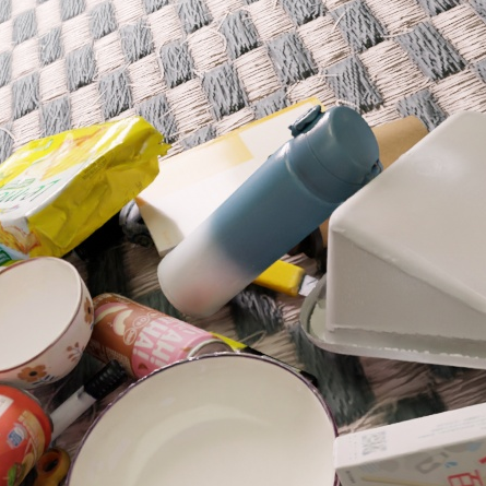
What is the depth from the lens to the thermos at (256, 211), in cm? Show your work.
Edges: (167, 298), (365, 122)
Real size across the view ≈ 20.3 cm
Size in the image = √((365 - 167)² + (298 - 122)²) = 265 px
Focal length ≈ 1000 px
Distance from the camera = focal length · real size / size in the image = 1000 · 20.3 / 265 = 76.6 cm
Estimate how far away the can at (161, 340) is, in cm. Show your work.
Edges: (96, 296), (231, 351)
Real size across the view ≈ 11.6 cm
Size in the image = √((231 - 96)² + (351 - 296)²) = 146 px
Distance from the camera = focal length · real size / size in the image = 1000 · 11.6 / 146 = 79.5 cm
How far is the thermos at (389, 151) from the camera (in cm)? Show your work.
Edges: (412, 115), (294, 254)
Real size across the view ≈ 15.1 cm
Size in the image = √((412 - 294)² + (254 - 115)²) = 182 px
Distance from the camera = focal length · real size / size in the image = 1000 · 15.1 / 182 = 83.0 cm
